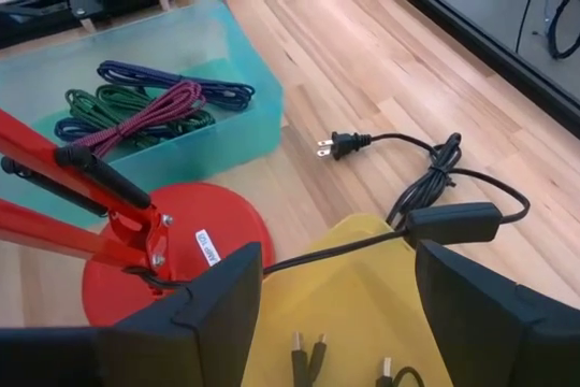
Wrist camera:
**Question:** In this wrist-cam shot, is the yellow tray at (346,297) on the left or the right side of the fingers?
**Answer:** right

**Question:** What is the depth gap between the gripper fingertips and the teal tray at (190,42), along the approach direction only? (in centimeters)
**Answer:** around 35.3 cm

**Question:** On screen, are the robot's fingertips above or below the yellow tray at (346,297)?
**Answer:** above

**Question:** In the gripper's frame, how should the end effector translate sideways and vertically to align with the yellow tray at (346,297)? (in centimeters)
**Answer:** 1.8 cm right, 11.2 cm down

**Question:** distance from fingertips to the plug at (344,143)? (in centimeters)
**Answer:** around 23.2 cm

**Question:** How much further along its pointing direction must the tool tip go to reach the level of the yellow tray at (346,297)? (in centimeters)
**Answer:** around 12.8 cm

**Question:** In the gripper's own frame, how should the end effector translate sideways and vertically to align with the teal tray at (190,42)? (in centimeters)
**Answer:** 15.1 cm left, 8.2 cm up

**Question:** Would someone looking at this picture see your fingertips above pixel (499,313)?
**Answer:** yes

